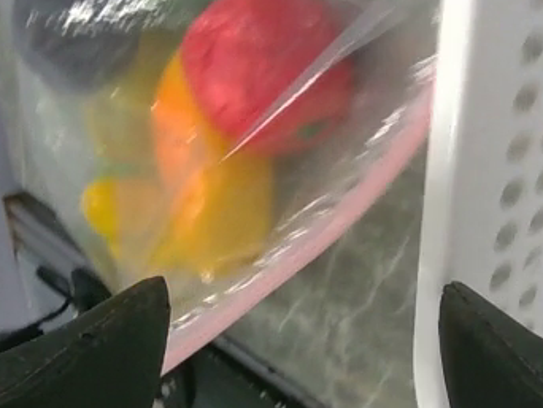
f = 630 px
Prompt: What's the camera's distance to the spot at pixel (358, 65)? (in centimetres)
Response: About 26.6 cm from the camera.

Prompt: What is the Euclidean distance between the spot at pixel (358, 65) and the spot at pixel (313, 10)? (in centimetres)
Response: It's about 3.9 cm.

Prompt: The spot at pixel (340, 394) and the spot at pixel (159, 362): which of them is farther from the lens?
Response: The spot at pixel (340, 394), by depth.

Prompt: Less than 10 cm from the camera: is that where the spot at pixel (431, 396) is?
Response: No.

